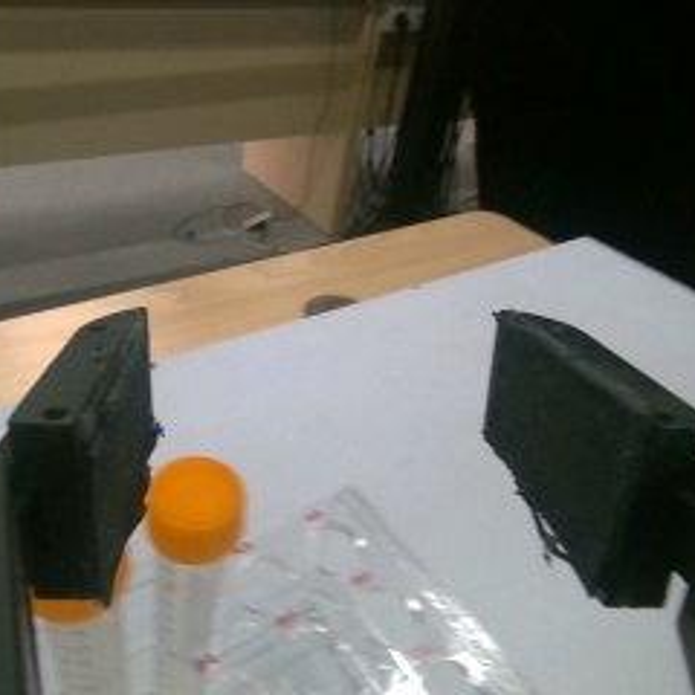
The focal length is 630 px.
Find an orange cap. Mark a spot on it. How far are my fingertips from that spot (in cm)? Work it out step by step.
Where the fingertips would meet: at (310, 389), depth ≈ 11.4 cm
Orange cap: at (195, 499), depth ≈ 12.8 cm
Ahead = object depth - fingertip depth = 12.8 - 11.4 = 1.4 cm
Right of the fingertips ≈ -2.2 cm
Down from the fingertips ≈ 2.4 cm
Straight-line distance = sqrt(ahead^2 + right^2 + down^2) = sqrt(1.4^2 + (-2.2)^2 + 2.4^2) = 3.5 cm
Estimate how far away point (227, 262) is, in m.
1.799
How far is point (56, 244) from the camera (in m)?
1.806
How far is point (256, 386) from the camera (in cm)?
34.2
